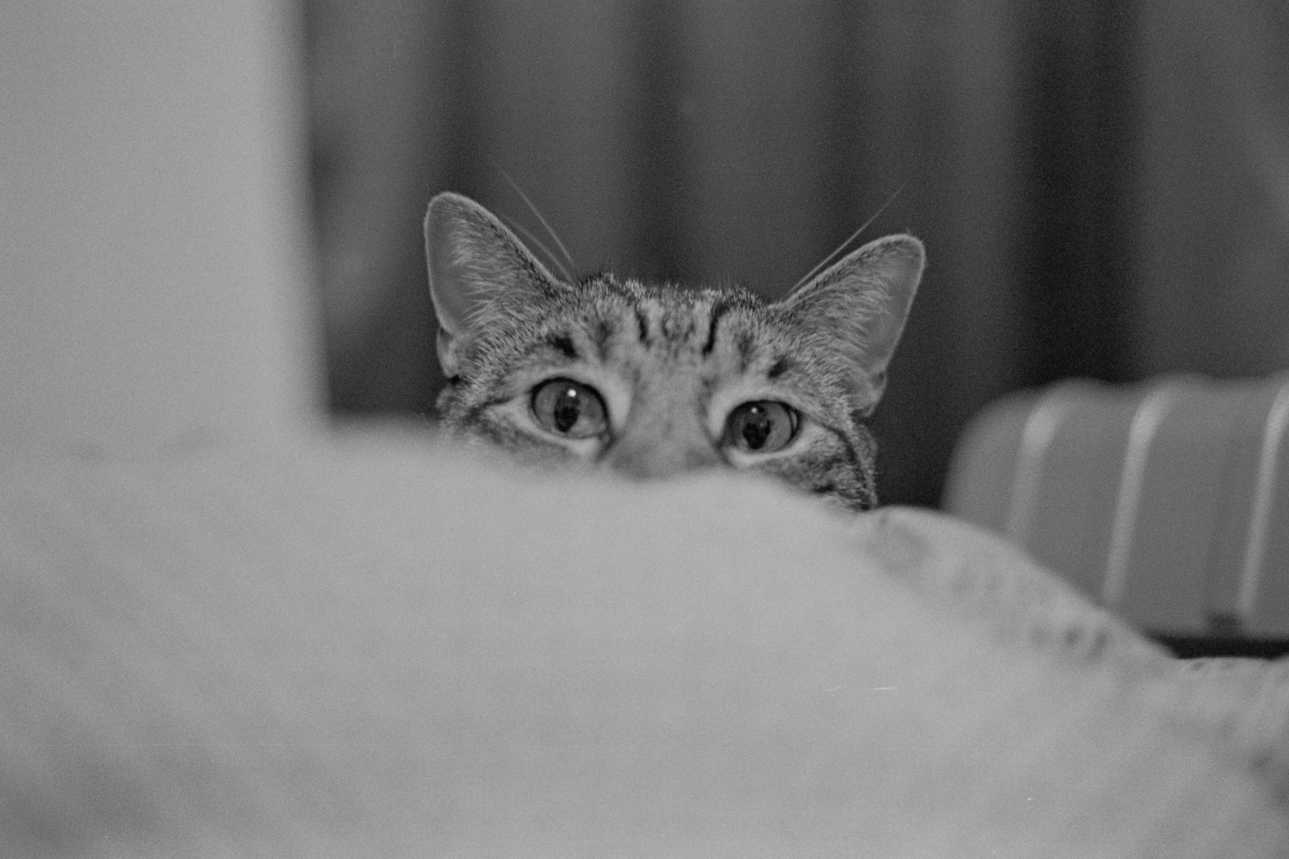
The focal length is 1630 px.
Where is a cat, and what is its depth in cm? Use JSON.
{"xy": [665, 359], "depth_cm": 36.6}
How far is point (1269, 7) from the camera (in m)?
0.465
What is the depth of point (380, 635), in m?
0.262
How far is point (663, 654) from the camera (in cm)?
26.4
